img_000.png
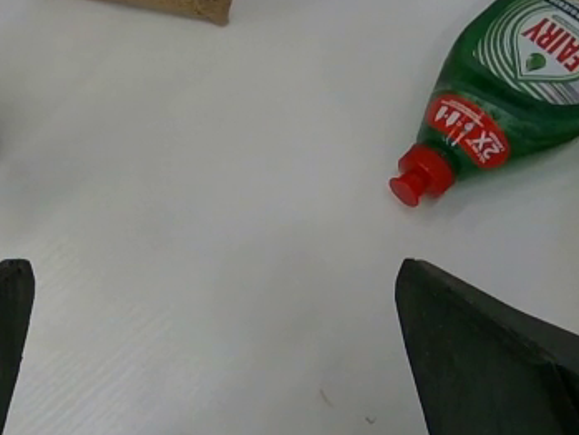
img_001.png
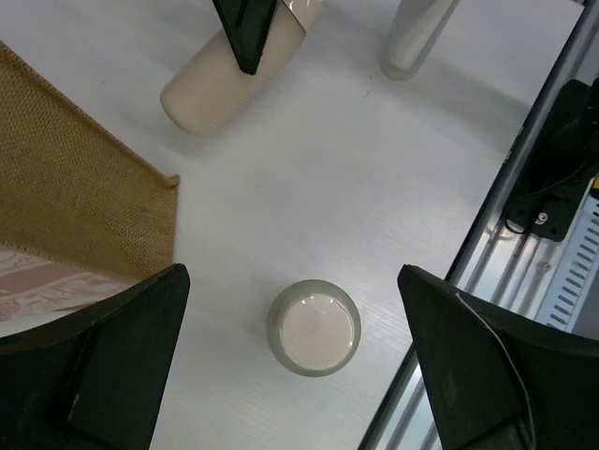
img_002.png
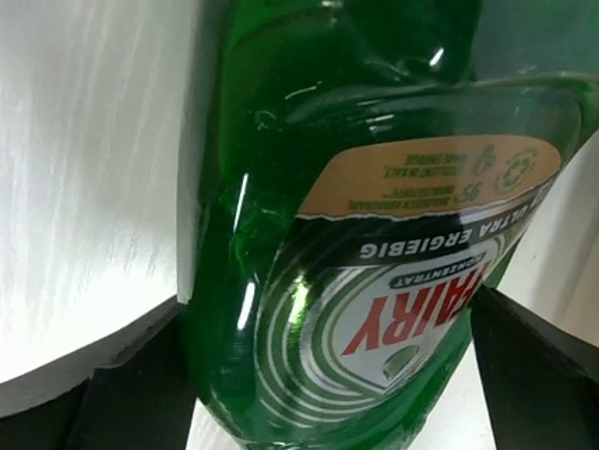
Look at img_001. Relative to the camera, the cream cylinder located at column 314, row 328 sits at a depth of 22.8 cm.
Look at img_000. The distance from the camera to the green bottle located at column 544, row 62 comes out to 37.3 cm.
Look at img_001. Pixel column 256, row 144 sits 42.0 cm from the camera.
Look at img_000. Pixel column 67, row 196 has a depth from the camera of 37.8 cm.
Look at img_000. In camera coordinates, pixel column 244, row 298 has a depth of 36.7 cm.
